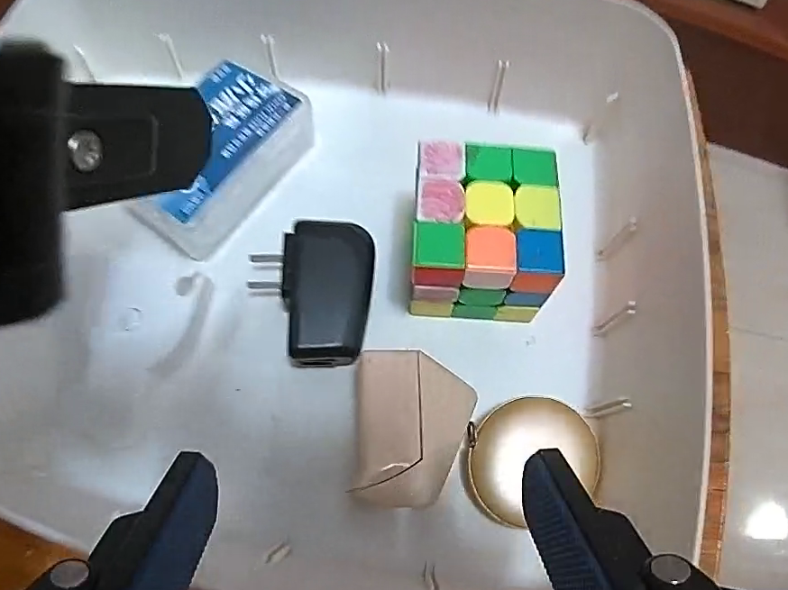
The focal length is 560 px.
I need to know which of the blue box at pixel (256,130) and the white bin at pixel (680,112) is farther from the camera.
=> the blue box
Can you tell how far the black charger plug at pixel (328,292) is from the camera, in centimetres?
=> 21.3 centimetres
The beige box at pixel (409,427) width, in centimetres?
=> 4.0 centimetres
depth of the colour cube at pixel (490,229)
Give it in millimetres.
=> 187 millimetres
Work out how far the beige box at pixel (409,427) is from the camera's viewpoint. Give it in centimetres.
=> 19.5 centimetres
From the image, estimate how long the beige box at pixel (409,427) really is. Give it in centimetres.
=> 5.8 centimetres
